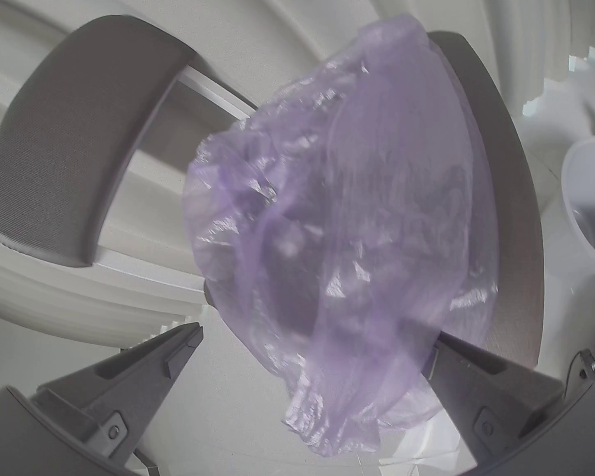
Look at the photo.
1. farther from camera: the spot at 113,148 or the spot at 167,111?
the spot at 167,111
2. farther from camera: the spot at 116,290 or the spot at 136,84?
the spot at 116,290
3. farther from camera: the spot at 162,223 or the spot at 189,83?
the spot at 162,223
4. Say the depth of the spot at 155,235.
49.3 centimetres
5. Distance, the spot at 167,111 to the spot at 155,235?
31.6 centimetres
